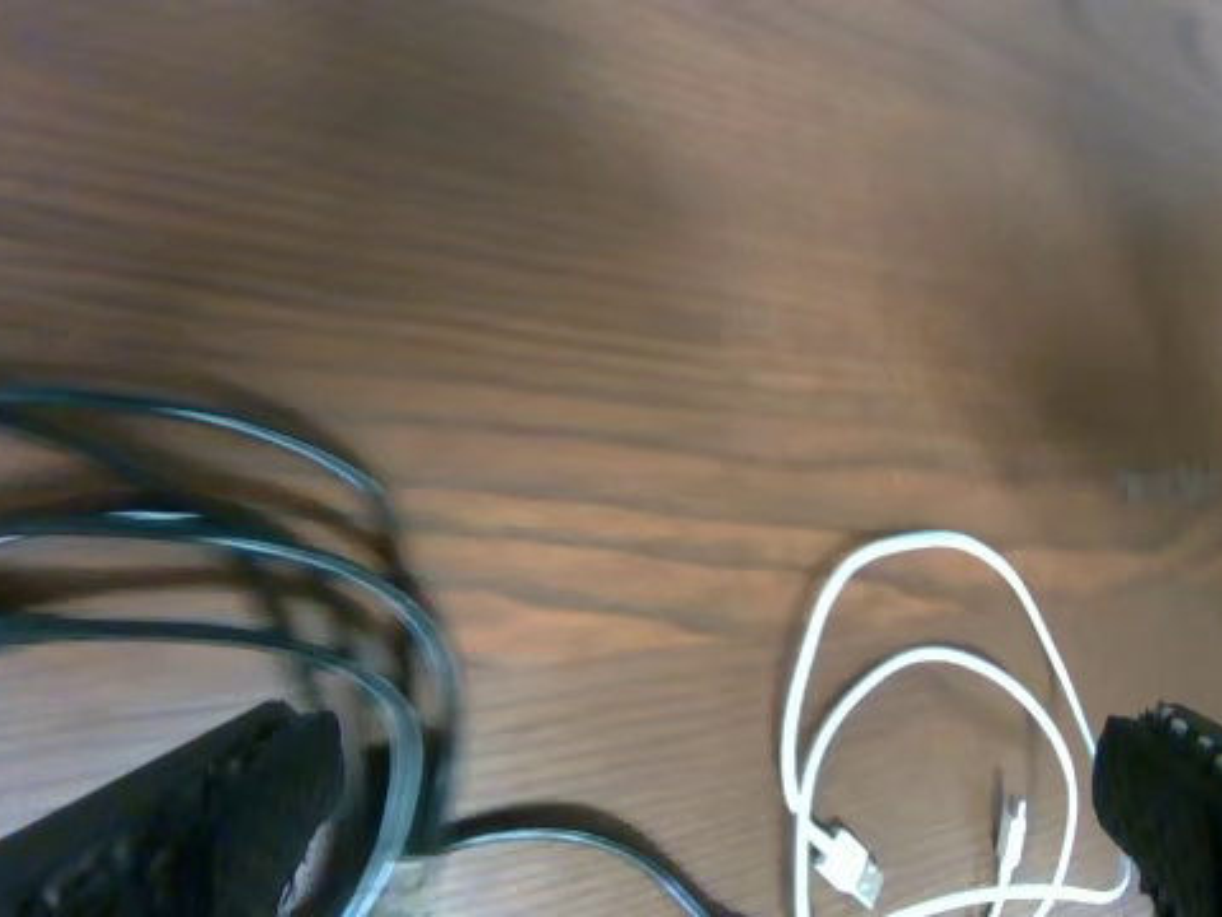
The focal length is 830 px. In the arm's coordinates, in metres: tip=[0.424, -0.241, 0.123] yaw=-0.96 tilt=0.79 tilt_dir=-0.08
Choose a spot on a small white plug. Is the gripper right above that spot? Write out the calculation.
Small white plug: at (849, 867)
Where the gripper would land: (438, 646)
Error right in the image ≈ 0.133 m
Error up in the image ≈ -0.077 m
Image right, in the arm's axes = (cos(yaw), sin(yaw)) = (cos(-0.96), sin(-0.96)) = (0.574, -0.819)
Image up, in the arm's axes = (-sin(yaw), cos(yaw)) = (0.819, 0.574)
Move = error right · image right + error up · image up = 0.133 · (0.574, -0.819) + (-0.077) · (0.819, 0.574) = (0.013, -0.153) m
Target = tip + move = (0.424, -0.241) + (0.013, -0.153) = (0.437, -0.394) m
Length of the move = √(0.013² + (-0.153)²) = 0.154 m
Lined up (within 0.02 m)? 0.154 ≥ 0.02, so no
